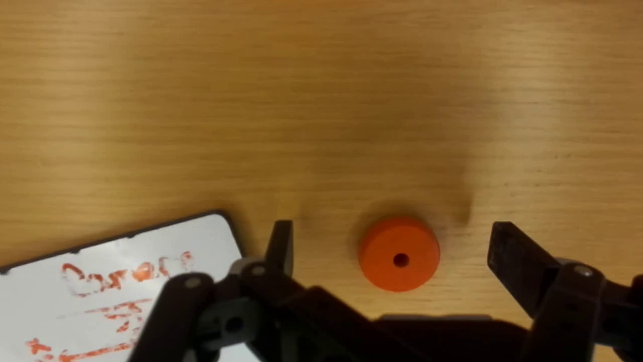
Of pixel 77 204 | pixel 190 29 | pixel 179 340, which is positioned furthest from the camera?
pixel 77 204

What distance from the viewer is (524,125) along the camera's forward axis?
0.161 metres

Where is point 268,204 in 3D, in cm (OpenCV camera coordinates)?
(-2.5, 1.0, 17.0)

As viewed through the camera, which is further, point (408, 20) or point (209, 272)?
point (209, 272)

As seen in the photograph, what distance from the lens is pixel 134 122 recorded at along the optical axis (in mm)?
155

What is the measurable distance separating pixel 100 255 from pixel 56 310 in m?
0.042

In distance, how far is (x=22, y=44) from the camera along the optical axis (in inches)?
5.67

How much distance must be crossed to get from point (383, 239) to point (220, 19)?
0.113 meters

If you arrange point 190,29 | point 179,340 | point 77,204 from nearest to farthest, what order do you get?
1. point 179,340
2. point 190,29
3. point 77,204

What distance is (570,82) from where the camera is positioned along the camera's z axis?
15.5cm

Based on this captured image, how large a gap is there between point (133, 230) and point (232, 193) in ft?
0.165

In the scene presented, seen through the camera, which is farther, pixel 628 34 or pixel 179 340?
pixel 628 34

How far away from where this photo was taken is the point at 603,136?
0.163m

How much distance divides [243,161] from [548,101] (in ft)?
0.438

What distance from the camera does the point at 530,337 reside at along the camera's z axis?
3.08 inches

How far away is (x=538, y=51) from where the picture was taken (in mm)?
150

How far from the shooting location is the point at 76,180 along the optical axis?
163 mm

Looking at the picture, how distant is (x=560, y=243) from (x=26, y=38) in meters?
0.250

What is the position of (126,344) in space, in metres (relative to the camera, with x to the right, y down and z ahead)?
(-0.101, 0.083, 0.190)

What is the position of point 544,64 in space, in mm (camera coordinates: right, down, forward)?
(91, -49, 152)

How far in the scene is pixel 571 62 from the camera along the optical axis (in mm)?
152

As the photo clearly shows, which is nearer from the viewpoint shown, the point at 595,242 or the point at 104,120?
the point at 104,120

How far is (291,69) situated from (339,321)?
103 millimetres
